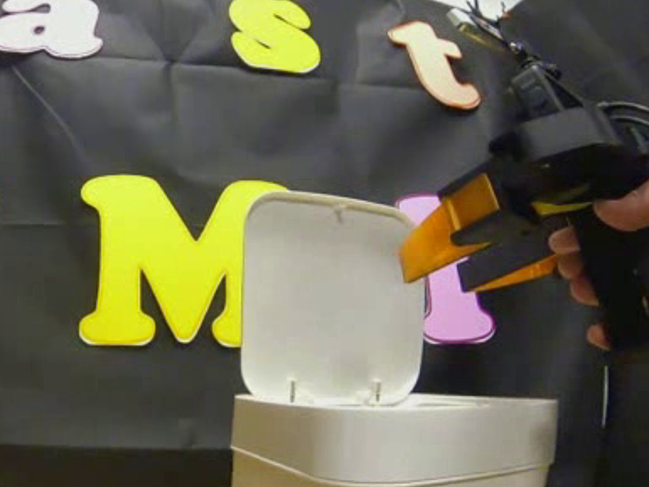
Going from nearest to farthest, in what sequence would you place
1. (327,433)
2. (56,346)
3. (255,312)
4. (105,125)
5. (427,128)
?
(327,433) → (255,312) → (56,346) → (105,125) → (427,128)

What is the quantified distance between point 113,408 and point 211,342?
7.71 inches

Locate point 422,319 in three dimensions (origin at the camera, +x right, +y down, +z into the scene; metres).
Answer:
(0.101, 0.078, 0.539)

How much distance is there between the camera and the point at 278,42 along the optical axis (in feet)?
3.690

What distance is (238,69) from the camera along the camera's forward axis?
1.046 m

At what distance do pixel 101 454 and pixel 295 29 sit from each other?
1057 mm

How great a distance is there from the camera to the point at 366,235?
52.3 centimetres

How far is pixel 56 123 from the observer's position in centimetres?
83.8

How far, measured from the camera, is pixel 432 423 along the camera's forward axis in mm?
275

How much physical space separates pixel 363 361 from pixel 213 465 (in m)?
0.394

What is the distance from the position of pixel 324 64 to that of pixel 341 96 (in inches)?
3.72

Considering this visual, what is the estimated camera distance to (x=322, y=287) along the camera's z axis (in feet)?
1.617

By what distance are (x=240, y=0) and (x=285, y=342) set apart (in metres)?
0.975

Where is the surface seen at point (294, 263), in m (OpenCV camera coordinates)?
(-0.028, 0.021, 0.483)

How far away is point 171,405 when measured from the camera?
0.749 metres

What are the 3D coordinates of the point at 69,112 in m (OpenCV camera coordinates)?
(-0.416, -0.279, 0.858)

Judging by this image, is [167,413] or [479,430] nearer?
[479,430]

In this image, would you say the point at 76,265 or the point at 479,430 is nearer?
the point at 479,430

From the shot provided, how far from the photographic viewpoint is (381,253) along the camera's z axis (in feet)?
1.735

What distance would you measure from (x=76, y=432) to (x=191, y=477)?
0.192 meters

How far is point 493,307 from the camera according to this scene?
97.4cm

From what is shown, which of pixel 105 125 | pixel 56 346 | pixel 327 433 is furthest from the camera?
pixel 105 125
